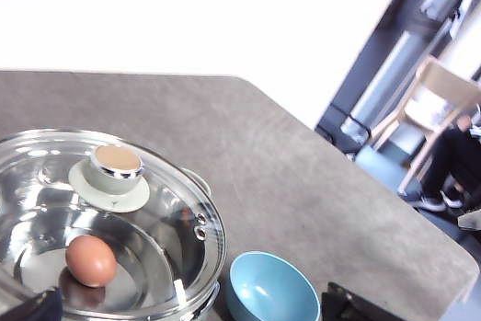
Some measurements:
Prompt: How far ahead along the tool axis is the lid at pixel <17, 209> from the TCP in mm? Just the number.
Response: 265

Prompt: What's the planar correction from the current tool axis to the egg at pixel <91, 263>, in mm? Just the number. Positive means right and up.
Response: -100, -116

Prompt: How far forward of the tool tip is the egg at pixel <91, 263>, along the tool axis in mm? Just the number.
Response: 250

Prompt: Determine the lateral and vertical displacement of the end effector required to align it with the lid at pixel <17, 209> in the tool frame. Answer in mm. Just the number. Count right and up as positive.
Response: -169, -65

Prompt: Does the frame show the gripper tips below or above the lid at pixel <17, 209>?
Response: below

